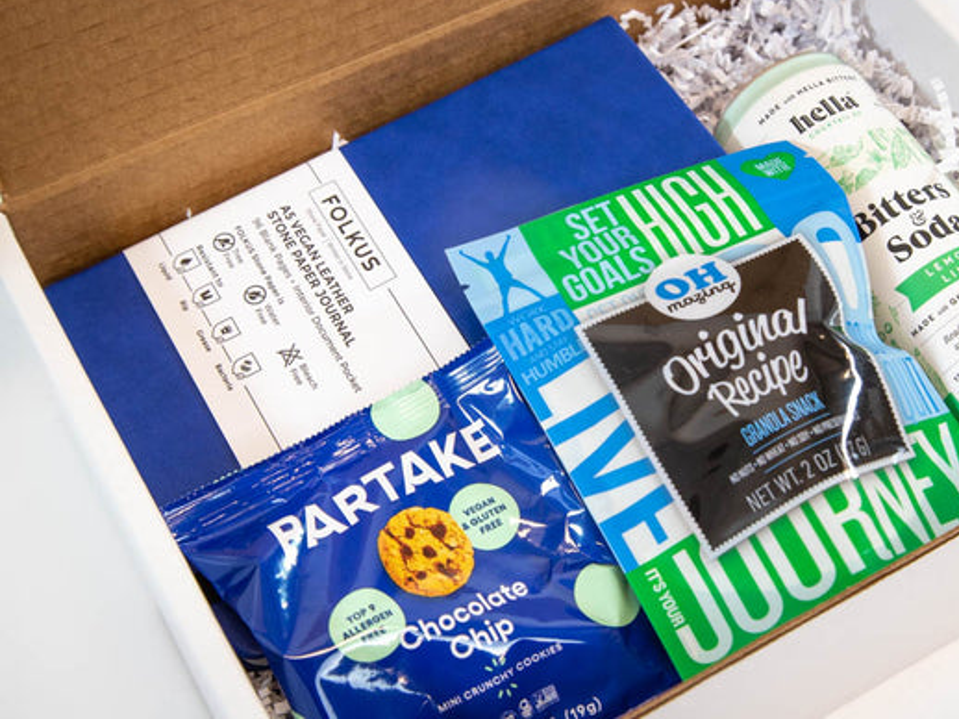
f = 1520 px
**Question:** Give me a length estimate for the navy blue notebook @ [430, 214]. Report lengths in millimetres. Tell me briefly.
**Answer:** A ruler laid along the navy blue notebook @ [430, 214] would read about 230 millimeters.

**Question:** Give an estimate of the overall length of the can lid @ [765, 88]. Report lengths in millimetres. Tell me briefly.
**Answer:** The actual length of the can lid @ [765, 88] is close to 49 millimeters.

